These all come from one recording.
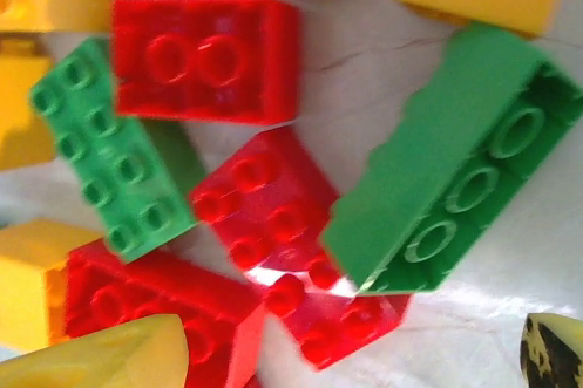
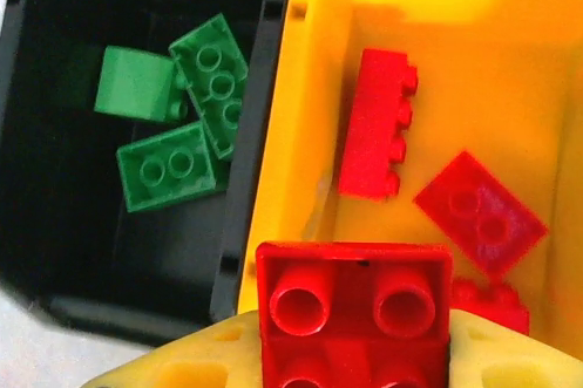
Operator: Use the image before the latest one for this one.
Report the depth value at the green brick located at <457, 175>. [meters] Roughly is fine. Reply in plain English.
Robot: The green brick located at <457, 175> appears at a camera distance of 0.10 m.
